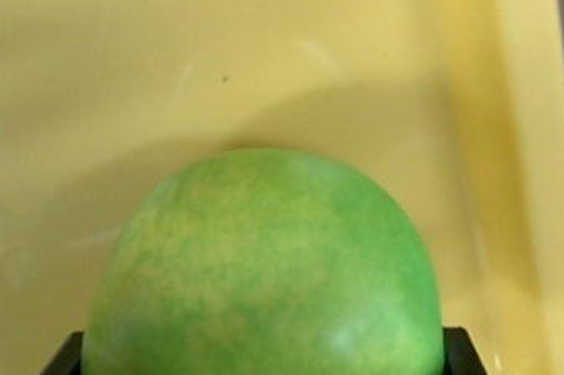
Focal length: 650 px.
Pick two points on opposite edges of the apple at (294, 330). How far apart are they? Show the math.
Actual size ≈ 7.1 cm
Edges: (86, 330), (442, 330)
Apparent size = 442 − 86 = 356 px
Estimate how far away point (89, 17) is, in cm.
16.5
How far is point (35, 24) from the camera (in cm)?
16.5
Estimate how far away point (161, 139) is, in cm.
17.9
